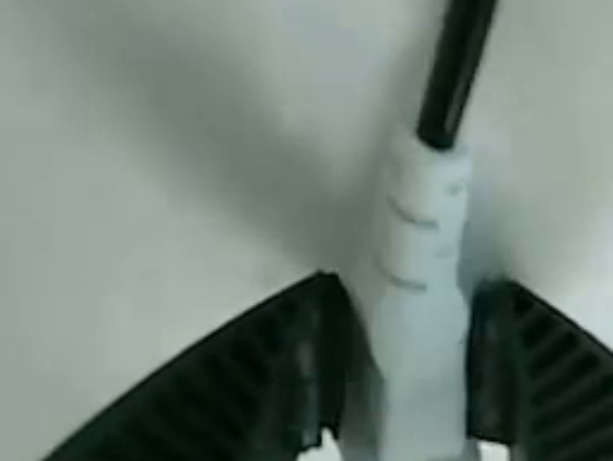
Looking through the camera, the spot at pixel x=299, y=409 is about 12.0 cm away.
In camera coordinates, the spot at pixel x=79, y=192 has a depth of 12.7 cm.
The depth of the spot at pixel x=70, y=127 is 12.0 cm.
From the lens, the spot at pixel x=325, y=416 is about 12.8 cm away.
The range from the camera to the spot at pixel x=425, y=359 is 12.1 cm.
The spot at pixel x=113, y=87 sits 11.5 cm from the camera.
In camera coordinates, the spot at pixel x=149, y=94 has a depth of 11.4 cm.
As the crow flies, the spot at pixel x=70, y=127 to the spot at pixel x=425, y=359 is 4.7 cm.
